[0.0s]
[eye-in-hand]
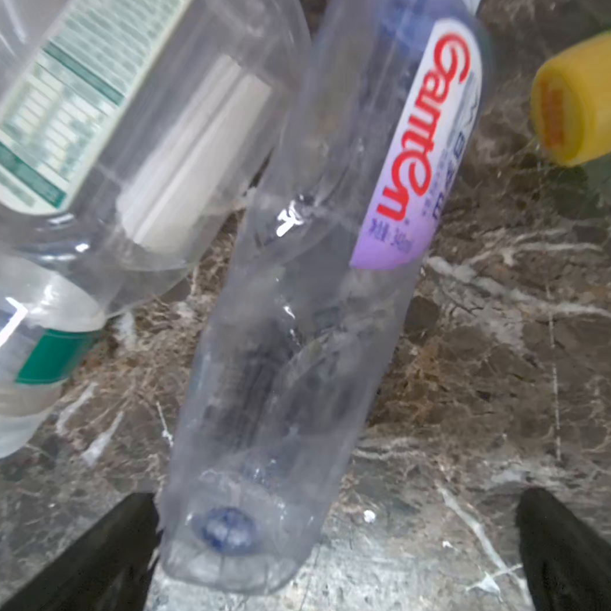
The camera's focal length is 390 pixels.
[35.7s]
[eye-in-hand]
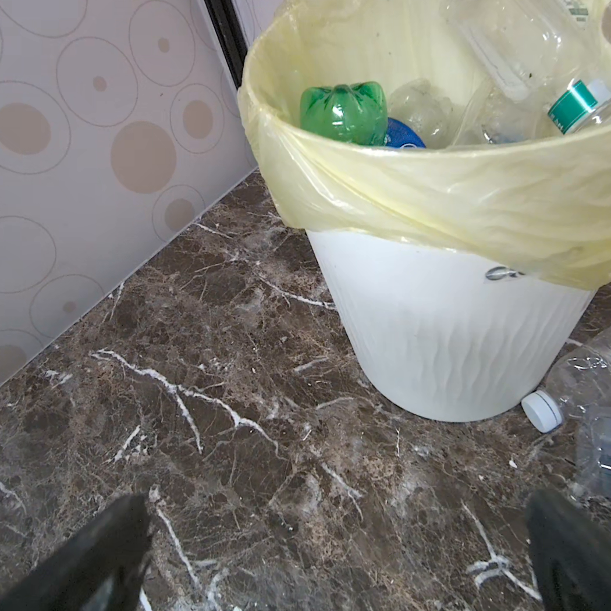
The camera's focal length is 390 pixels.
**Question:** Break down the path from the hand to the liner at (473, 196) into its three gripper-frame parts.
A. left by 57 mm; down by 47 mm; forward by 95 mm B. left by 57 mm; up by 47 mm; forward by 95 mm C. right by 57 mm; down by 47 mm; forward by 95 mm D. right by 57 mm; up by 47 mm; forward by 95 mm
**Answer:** D. right by 57 mm; up by 47 mm; forward by 95 mm

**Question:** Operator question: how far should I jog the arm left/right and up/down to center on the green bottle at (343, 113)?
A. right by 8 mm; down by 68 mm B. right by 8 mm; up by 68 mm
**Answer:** B. right by 8 mm; up by 68 mm

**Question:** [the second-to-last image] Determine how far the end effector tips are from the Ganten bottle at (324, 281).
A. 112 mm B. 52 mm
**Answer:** B. 52 mm

